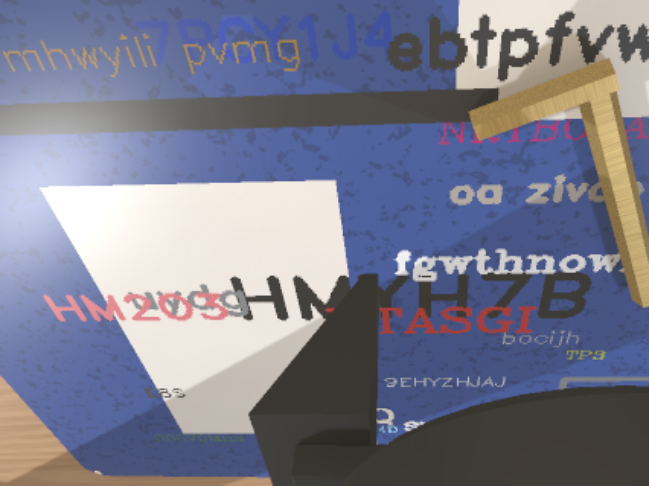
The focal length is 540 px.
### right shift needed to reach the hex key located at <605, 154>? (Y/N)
Y.

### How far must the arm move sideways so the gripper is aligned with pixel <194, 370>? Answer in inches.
4.3 inches left.

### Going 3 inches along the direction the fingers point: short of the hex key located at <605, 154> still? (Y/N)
N.

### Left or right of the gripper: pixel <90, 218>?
Left.

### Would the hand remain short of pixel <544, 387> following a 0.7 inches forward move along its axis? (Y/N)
Y.

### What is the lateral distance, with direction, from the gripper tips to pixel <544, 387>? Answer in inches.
1.3 inches right.

